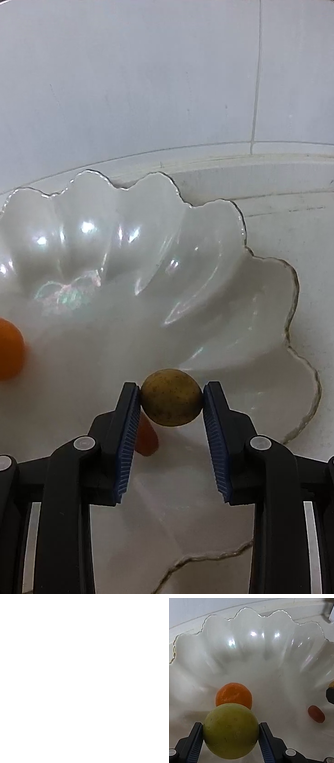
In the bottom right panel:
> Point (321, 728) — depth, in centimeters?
17.7 centimeters
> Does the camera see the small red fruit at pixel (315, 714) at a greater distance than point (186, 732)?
Yes
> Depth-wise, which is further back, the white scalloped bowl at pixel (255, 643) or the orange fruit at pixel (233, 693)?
The white scalloped bowl
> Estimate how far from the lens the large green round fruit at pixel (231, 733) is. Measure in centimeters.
8.9 centimeters
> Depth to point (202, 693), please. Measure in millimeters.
189 millimeters
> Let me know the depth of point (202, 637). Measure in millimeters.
194 millimeters
